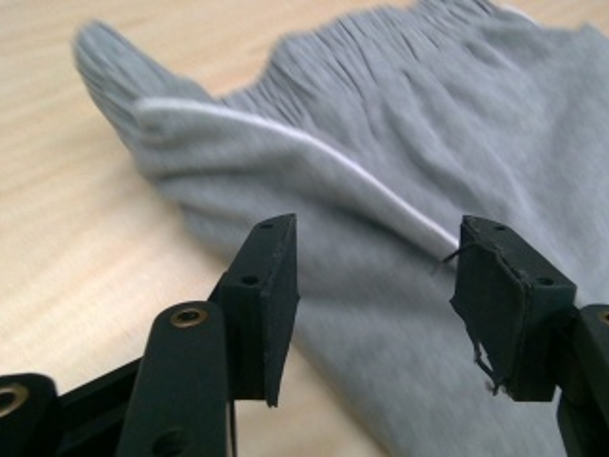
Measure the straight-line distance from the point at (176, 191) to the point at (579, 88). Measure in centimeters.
23.2 centimeters
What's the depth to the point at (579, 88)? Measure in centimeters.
22.8 centimeters
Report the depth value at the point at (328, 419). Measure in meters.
0.152 meters
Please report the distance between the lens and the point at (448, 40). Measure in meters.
0.242 meters
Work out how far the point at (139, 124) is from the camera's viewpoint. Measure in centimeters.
13.5 centimeters
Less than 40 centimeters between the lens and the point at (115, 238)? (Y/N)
Y
